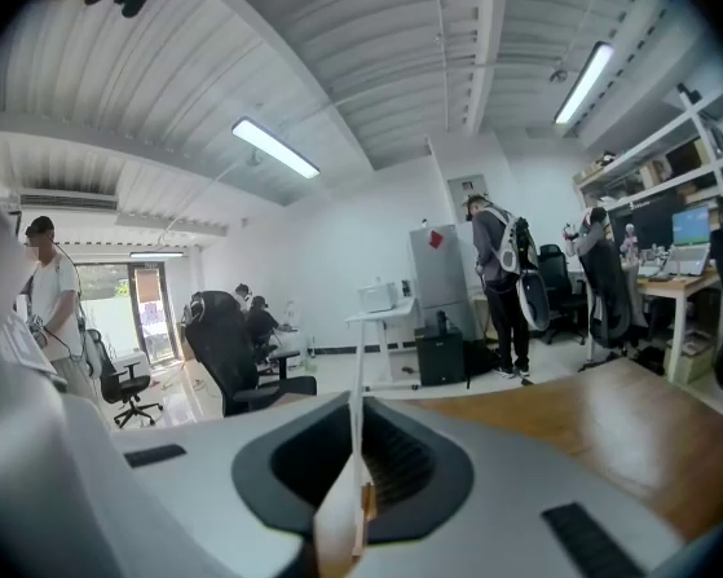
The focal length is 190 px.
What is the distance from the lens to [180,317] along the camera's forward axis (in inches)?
151.76

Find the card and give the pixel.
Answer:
[357, 442]

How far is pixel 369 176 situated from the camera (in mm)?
2758

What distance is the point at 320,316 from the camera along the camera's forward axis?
3101 mm

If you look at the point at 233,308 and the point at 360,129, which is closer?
the point at 233,308

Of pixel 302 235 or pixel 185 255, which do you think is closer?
pixel 302 235

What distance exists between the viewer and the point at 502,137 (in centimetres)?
207.1

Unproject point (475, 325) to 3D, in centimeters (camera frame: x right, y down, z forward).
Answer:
(130.2, 41.2, 203.4)

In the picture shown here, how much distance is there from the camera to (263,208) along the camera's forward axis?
11.302 feet

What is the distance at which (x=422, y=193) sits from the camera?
2517 millimetres

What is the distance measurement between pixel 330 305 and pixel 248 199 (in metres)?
2.413

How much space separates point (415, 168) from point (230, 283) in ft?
13.780

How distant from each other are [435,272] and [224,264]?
4.354m

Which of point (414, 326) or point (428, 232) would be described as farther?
point (414, 326)

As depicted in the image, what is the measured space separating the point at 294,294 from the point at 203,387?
207.2cm

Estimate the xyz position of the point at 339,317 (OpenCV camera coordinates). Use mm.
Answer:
(-342, 444, 2993)

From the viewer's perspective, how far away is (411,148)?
2525 mm

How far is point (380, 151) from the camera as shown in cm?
253.3
